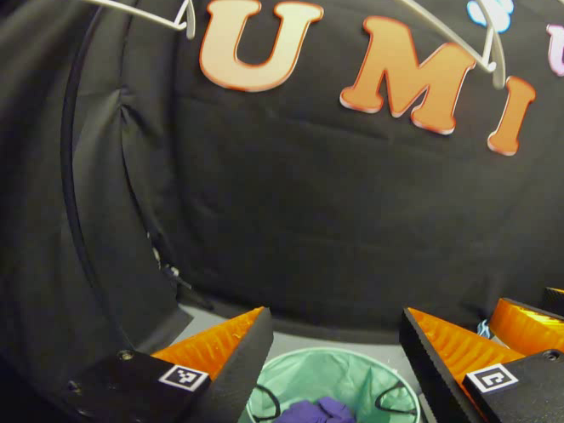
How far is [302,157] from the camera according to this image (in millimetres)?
736

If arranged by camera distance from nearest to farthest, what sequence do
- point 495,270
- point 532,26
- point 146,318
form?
point 532,26 → point 495,270 → point 146,318

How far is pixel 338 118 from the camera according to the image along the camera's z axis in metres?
0.668

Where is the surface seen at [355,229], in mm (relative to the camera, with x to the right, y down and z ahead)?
(222, 64, 808)

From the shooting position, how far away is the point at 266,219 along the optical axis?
845mm

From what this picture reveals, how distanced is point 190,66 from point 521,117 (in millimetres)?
1007

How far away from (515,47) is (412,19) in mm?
359

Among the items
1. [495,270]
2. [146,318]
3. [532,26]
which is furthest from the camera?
[146,318]

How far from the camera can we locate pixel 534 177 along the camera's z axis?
60.0cm

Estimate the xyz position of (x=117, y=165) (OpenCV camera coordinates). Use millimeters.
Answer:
(-518, -142, 723)

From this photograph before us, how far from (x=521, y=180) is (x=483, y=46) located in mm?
512

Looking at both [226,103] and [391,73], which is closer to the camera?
[391,73]

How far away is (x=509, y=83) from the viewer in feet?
1.644

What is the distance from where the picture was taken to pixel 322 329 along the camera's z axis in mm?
1062

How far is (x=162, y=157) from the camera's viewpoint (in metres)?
0.804

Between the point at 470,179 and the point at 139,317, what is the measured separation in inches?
51.06

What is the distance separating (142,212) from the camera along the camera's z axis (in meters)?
0.863

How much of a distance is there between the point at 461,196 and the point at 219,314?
1.086 m

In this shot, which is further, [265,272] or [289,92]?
[265,272]

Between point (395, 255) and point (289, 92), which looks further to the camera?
point (395, 255)

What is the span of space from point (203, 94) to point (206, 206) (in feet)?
1.297

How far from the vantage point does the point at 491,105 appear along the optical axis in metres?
0.554

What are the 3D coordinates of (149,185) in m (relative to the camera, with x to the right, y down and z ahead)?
(-0.454, -0.086, 0.842)
